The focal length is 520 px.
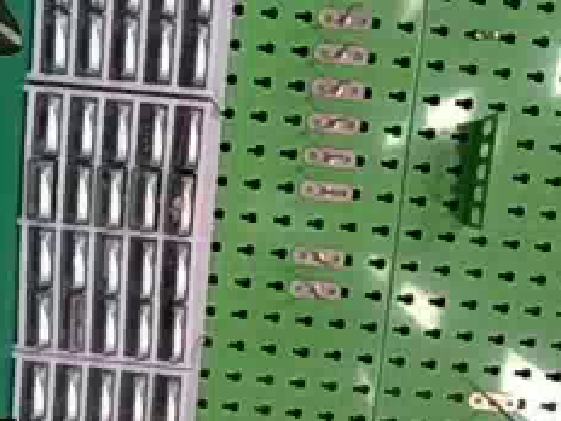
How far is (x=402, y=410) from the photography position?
2.650ft

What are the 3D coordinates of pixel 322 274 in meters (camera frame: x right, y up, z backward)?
(0.064, -0.098, -0.793)

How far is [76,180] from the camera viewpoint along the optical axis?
2.050ft

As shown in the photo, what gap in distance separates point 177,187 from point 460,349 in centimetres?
50.2

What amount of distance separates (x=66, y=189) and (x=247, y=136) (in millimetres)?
275

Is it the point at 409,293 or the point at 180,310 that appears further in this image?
the point at 409,293

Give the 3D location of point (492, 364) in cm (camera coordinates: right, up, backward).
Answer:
(32.9, -23.9, -80.5)

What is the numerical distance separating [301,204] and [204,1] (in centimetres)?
31.4

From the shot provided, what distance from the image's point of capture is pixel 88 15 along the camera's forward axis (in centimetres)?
62.1

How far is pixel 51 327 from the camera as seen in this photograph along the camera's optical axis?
0.637 meters

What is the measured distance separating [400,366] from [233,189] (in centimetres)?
37.7

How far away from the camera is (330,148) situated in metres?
0.785

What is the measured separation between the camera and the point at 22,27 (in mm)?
609

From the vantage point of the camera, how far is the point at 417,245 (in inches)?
31.26

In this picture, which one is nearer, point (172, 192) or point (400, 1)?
point (172, 192)

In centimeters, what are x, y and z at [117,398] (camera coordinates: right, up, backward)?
(-20.5, -23.5, -63.8)

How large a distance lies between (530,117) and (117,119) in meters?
0.588

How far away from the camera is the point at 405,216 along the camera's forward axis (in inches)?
31.17

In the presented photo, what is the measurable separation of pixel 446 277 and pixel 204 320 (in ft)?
1.224

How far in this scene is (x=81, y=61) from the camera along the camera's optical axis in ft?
2.053
